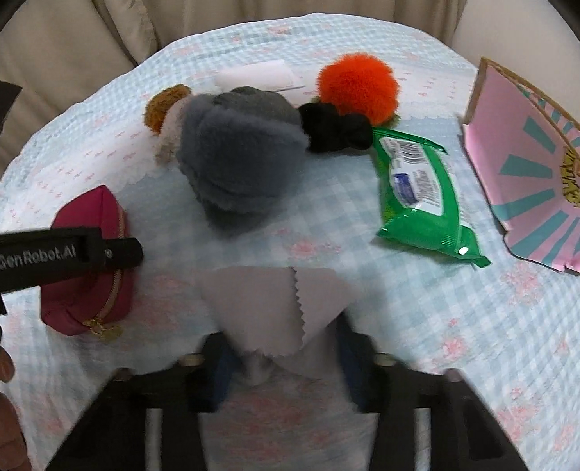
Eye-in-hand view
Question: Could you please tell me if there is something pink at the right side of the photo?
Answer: Yes, there is.

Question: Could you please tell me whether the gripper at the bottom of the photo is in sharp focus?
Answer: No, the gripper at the bottom looks blurry.

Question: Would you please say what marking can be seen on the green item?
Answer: A white label with a barcode

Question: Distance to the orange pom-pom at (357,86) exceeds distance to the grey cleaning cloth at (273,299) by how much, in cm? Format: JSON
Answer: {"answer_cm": 3.9}

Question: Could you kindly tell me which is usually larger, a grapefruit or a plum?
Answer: A grapefruit

